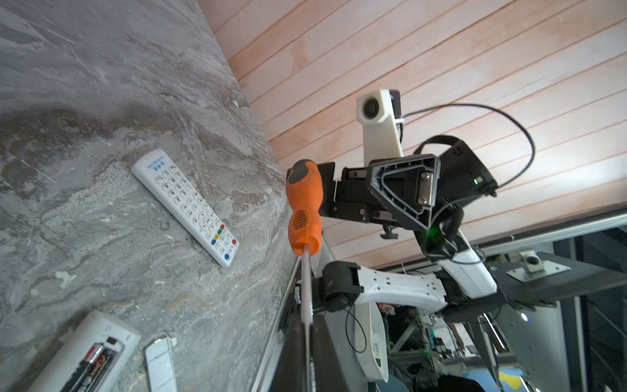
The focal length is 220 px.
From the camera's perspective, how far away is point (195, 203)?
0.32 metres

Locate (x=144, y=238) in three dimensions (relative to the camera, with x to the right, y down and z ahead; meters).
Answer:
(-0.194, 0.040, 0.263)

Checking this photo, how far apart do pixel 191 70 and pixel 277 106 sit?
0.28m

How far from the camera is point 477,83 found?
1.861 ft

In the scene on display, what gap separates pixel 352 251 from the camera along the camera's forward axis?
835 millimetres

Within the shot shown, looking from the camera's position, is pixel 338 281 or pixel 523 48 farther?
pixel 523 48

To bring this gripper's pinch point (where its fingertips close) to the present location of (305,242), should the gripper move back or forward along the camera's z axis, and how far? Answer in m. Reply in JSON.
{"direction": "forward", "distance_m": 0.038}

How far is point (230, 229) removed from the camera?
1.295 ft

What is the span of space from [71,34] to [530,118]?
0.92m

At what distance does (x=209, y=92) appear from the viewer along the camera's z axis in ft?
1.53

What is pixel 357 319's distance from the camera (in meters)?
0.79

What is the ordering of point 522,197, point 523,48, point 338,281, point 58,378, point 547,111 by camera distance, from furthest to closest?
1. point 522,197
2. point 547,111
3. point 523,48
4. point 338,281
5. point 58,378

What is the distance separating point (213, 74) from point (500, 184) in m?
0.83

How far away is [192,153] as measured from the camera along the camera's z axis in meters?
0.37

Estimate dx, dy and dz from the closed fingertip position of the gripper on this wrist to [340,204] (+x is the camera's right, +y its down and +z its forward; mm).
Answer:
(43, -49, 179)

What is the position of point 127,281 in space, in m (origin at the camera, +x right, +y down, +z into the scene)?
(-0.192, 0.078, 0.235)

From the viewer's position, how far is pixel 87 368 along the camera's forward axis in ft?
0.58

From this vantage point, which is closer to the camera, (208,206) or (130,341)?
(130,341)

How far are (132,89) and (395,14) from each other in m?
0.59

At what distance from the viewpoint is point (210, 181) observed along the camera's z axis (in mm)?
389

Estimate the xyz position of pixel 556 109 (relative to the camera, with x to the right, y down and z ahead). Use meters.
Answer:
(0.630, -0.219, 0.554)

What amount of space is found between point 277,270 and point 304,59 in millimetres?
535

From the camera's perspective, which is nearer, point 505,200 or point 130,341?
point 130,341

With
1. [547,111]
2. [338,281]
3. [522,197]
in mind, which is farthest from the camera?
[522,197]

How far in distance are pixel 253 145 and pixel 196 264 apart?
33.1 centimetres

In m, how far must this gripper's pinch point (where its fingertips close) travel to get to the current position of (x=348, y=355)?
0.70

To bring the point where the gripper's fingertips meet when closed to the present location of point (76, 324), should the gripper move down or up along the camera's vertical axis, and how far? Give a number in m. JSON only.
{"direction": "down", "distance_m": 0.049}
